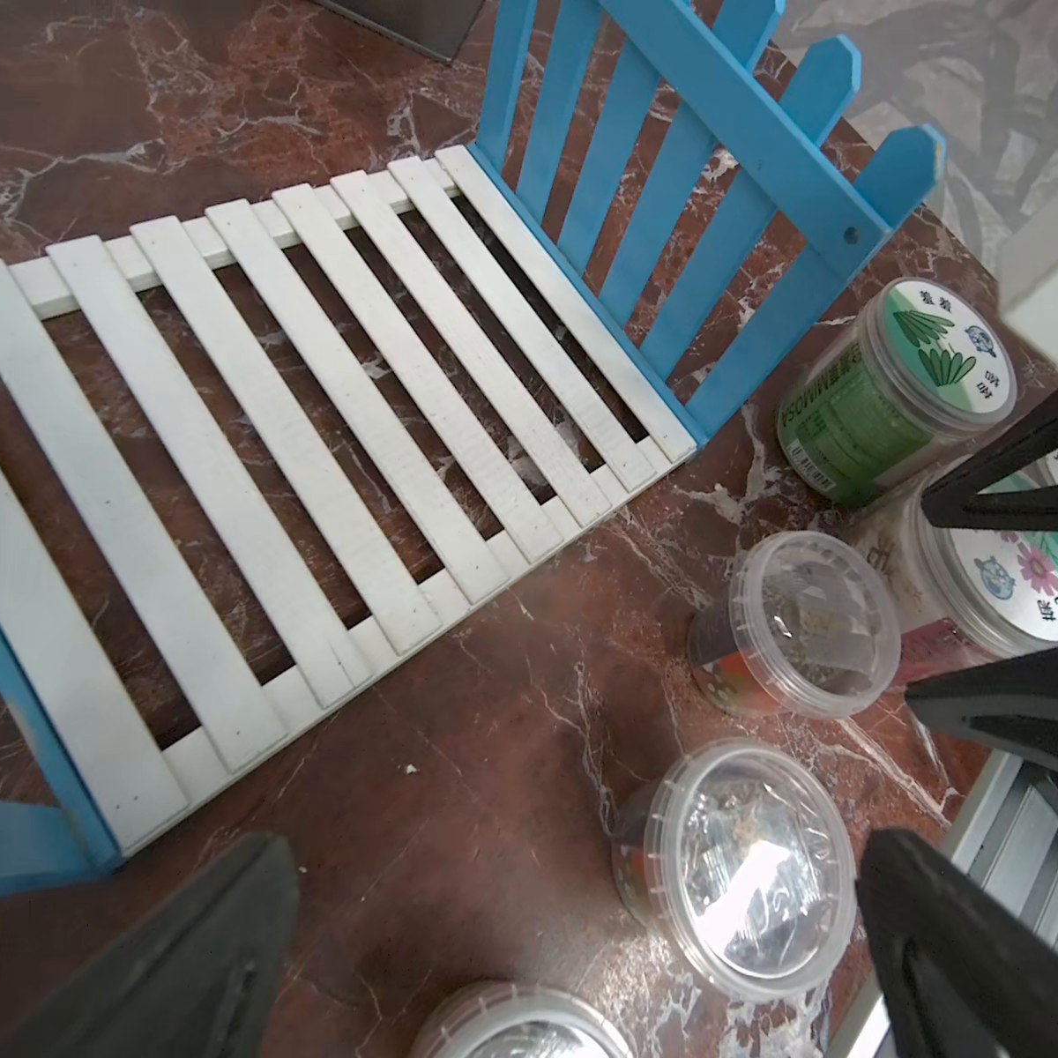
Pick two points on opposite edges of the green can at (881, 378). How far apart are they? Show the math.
Real span ≈ 7.5 cm
Opposite edges: (851, 328), (931, 461)
Apparent span = √((931 − 851)² + (461 − 328)²) = 155 px
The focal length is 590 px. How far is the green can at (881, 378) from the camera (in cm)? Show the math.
Depth = focal length × real span / apparent span = 590 × 7.5 / 155 = 28.5 cm
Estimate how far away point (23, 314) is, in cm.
22.6
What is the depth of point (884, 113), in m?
0.581
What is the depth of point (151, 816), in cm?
18.0
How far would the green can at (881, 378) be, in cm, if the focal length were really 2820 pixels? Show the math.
Depth = focal length × real span / apparent span = 2820 × 7.5 / 155 = 136.5 cm
